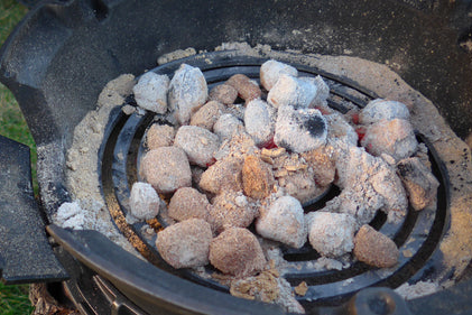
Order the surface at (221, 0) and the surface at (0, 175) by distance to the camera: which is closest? the surface at (0, 175)
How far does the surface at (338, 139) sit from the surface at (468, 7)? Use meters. 0.164 m
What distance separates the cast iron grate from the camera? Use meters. 0.569 m
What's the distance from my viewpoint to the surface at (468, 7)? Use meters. 0.639 m
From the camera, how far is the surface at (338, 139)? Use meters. 0.605 m
